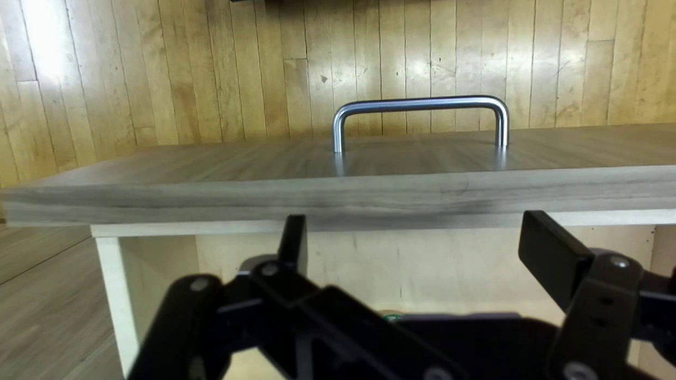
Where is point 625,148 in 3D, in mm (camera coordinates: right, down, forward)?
(152, -22, 211)

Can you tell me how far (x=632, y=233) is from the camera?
0.27 metres

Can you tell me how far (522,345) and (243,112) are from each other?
3.185 feet

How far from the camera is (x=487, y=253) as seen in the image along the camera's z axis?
11.65 inches

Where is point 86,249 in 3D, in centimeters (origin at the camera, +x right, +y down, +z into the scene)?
(-48.2, 11.4, 76.7)

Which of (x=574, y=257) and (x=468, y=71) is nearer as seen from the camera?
(x=574, y=257)

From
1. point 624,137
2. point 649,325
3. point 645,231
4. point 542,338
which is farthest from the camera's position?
point 645,231

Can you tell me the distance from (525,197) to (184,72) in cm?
97.1

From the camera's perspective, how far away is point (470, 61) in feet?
3.07

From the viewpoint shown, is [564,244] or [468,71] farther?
[468,71]

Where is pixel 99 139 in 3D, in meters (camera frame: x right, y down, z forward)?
(-0.612, -0.130, 1.028)

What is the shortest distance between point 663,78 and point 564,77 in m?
0.21

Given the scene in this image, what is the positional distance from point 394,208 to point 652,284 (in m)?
0.09

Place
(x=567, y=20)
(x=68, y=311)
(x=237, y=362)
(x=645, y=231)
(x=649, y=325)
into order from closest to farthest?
(x=649, y=325) < (x=645, y=231) < (x=237, y=362) < (x=68, y=311) < (x=567, y=20)

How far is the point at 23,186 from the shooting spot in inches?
7.70

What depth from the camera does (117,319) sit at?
240 millimetres

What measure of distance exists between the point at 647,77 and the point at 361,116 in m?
0.66

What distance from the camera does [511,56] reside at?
925mm

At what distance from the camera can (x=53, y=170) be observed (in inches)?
41.55

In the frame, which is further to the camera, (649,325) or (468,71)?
(468,71)

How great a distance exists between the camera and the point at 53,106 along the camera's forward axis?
1020mm

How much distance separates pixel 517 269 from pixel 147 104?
971 mm

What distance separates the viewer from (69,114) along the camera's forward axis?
3.350ft
